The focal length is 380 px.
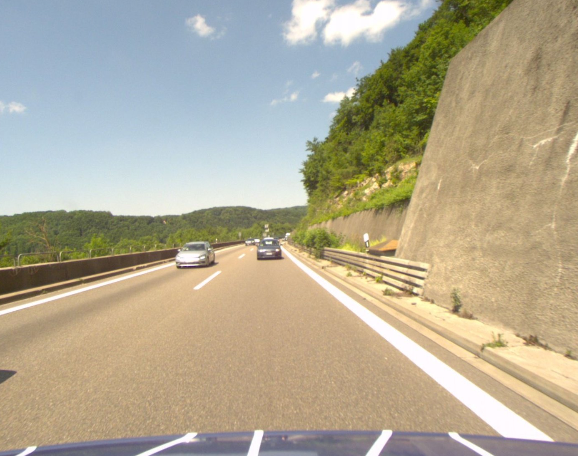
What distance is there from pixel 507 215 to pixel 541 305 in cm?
164

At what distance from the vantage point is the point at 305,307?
870 cm

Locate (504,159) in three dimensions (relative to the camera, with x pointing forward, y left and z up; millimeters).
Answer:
(6551, -3461, 1098)

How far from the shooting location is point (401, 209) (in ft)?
51.6

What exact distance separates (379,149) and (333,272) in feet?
131

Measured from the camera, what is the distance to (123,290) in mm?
12902

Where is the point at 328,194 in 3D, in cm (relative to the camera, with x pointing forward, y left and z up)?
(6989, -663, 581)

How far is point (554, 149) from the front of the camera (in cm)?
541

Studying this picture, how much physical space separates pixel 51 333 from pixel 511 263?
25.7ft

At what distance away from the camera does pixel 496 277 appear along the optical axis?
5.81 m

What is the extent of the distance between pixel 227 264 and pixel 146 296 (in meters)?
12.2

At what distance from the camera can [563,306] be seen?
4482 mm

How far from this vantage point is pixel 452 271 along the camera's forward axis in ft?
23.2

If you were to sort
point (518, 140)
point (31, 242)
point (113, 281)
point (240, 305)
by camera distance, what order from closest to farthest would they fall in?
1. point (518, 140)
2. point (240, 305)
3. point (113, 281)
4. point (31, 242)

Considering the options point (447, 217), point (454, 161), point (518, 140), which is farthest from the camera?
point (454, 161)

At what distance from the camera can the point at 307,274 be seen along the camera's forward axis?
52.0 feet

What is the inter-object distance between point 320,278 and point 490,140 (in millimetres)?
8133

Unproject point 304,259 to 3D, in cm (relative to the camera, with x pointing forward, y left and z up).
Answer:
(2505, -81, -216)

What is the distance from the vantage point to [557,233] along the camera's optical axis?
4912 millimetres

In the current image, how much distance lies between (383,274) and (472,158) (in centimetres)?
399

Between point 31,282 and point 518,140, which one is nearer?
point 518,140

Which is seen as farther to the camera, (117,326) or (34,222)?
(34,222)

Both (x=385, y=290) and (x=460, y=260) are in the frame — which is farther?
(x=385, y=290)
